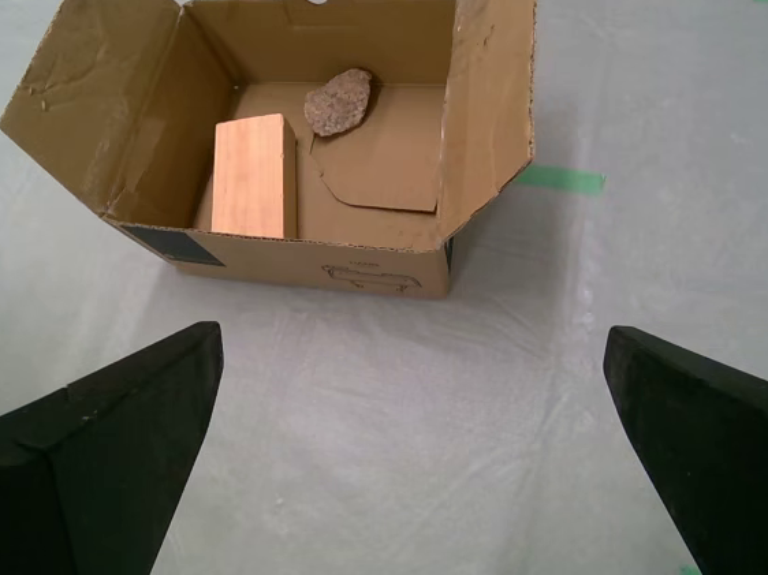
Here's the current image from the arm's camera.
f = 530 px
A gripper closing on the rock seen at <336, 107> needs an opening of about 0.060m.
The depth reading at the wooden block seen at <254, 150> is 0.422m.
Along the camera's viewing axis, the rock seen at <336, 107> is 0.449m out.
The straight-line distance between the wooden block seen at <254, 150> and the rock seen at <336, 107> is 0.081m.
